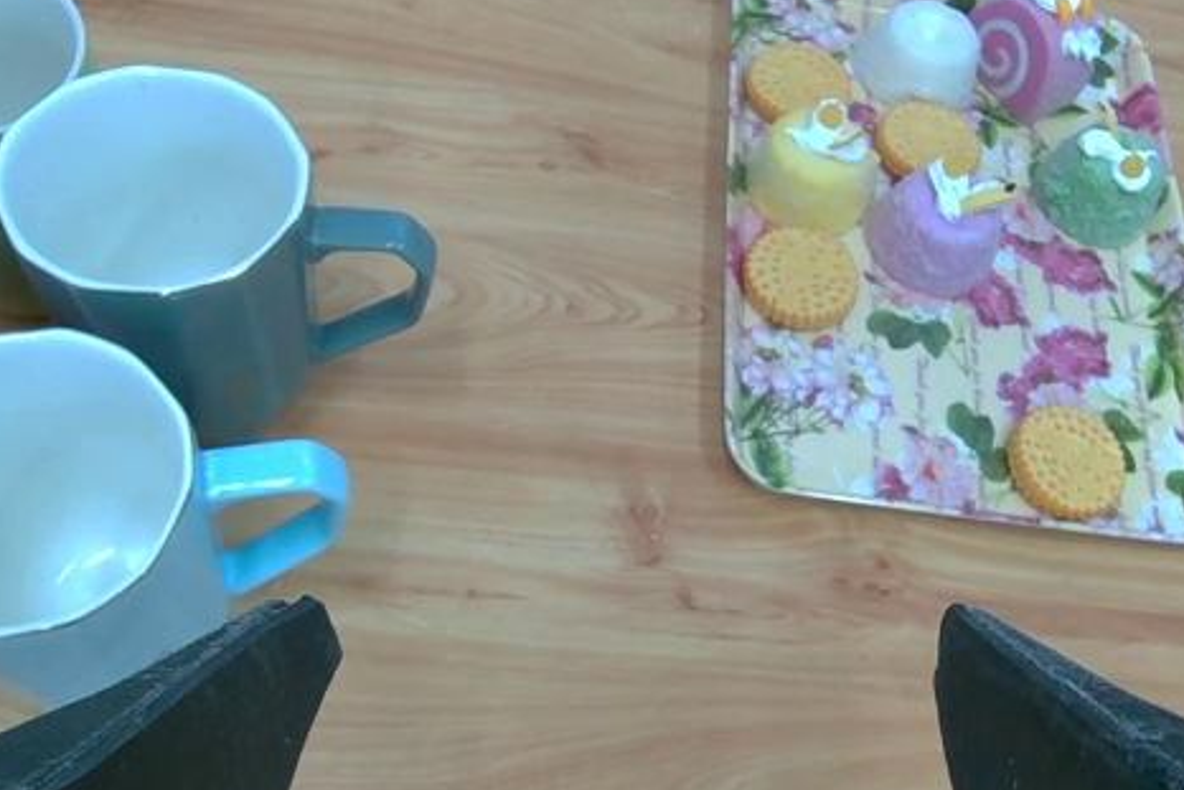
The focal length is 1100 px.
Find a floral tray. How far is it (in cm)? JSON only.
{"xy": [875, 410], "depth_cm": 44.0}
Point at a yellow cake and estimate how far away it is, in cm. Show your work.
Pixel: (814, 163)
Edge pixels: (769, 220), (860, 128)
Size in pixels = √((860 - 769)² + (220 - 128)²) = 129 px
Physical size ≈ 5.2 cm
Distance = focal length × physical size / size in pixels = 1100 × 5.2 / 129 = 44.3 cm
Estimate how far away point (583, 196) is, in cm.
46.9
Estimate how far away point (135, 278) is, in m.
0.36
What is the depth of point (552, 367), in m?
0.43
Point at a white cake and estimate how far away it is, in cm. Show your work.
Pixel: (913, 57)
Edge pixels: (855, 48), (980, 57)
Size in pixels = √((980 - 855)² + (57 - 48)²) = 125 px
Physical size ≈ 5.7 cm
Distance = focal length × physical size / size in pixels = 1100 × 5.7 / 125 = 50.2 cm
